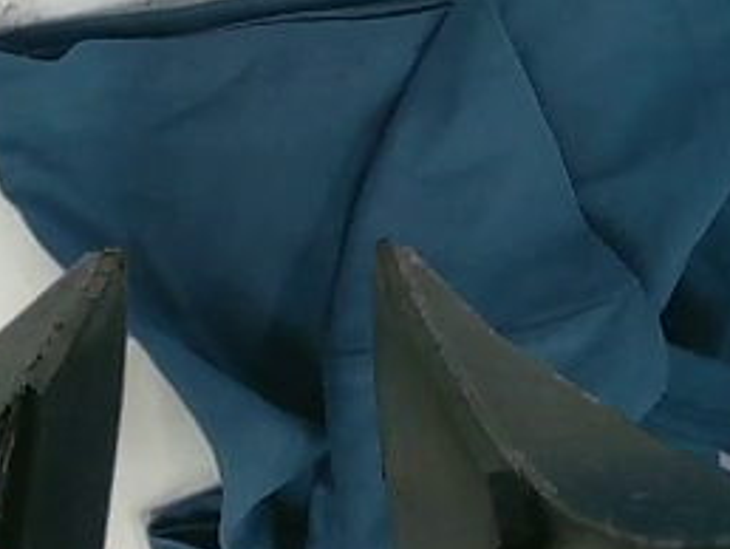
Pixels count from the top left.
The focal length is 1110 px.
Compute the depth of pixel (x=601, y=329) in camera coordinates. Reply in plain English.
I'd estimate 36.7 centimetres.
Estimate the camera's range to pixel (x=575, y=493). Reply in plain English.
It's 7.6 centimetres away.
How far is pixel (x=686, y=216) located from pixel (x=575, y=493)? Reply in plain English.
It comes to 29.3 centimetres.
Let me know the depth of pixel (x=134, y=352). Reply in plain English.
About 35.9 centimetres from the camera.
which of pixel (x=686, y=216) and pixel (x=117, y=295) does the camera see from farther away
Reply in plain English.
Looks like pixel (x=686, y=216).
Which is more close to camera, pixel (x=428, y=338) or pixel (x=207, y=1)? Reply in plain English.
It's pixel (x=428, y=338).
